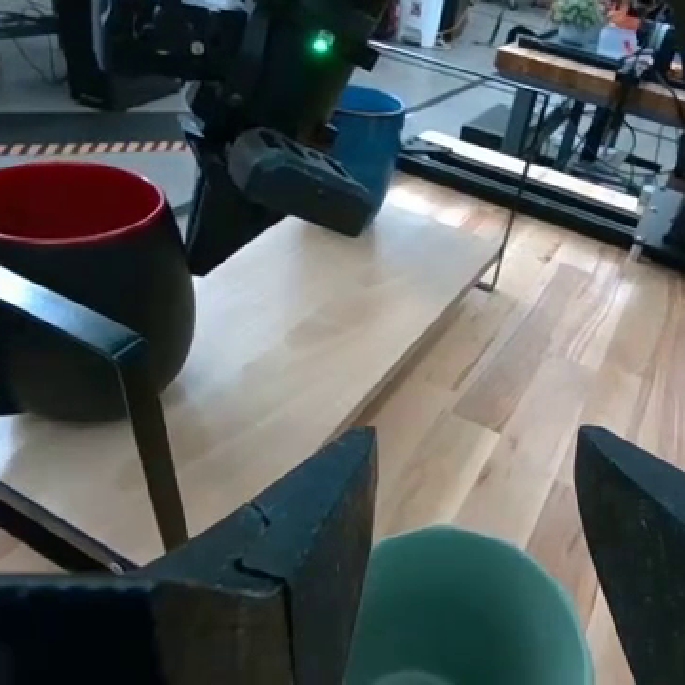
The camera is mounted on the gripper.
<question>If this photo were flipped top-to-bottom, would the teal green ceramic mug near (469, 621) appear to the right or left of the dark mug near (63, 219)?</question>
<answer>Right</answer>
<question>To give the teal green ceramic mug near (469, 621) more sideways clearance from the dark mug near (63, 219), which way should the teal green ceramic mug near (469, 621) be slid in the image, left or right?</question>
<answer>Right</answer>
